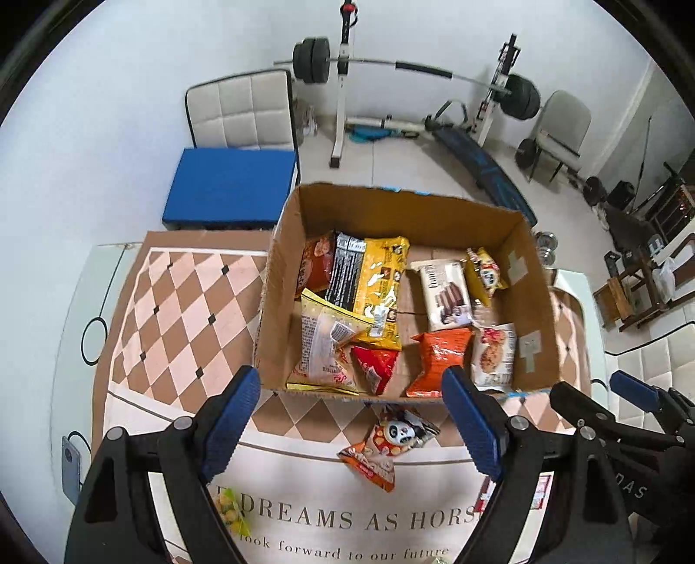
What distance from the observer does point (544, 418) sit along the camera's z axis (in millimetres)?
298

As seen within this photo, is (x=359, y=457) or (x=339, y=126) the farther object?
(x=339, y=126)

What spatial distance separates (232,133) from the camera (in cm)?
80.3

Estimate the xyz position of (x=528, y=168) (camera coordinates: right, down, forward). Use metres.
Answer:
(1.401, -0.990, 1.572)

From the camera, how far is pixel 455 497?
0.244 metres

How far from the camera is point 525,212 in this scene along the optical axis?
1250mm

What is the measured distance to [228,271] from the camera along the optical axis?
0.364 m

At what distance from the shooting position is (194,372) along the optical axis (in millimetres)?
301

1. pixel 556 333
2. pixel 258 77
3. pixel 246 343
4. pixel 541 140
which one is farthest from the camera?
pixel 541 140

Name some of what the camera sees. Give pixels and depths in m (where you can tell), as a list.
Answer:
- blue cushion (230, 187): 0.752 m
- open cardboard box (278, 304): 0.277 m
- yellow pack (378, 282): 0.316 m
- small green-yellow pack (233, 514)
- brown checked cloth (174, 313): 0.334 m
- orange panda pack (391, 438): 0.267 m

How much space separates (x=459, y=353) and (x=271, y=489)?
0.891 ft

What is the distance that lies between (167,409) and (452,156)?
2.046 meters

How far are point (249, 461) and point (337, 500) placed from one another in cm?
11.3

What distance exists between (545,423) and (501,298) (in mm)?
215

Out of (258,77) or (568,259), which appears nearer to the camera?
(258,77)

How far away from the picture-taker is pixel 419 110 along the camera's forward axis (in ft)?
4.973

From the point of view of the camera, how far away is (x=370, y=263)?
32.4 cm

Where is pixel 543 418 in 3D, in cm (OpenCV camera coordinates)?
(29.8, 19.0, 29.8)
